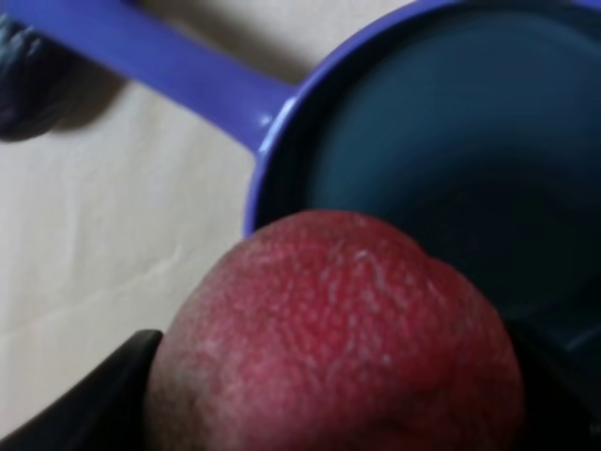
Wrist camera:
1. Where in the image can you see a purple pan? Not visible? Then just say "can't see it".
<282, 122>
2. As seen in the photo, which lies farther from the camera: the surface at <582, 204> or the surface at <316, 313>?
The surface at <582, 204>.
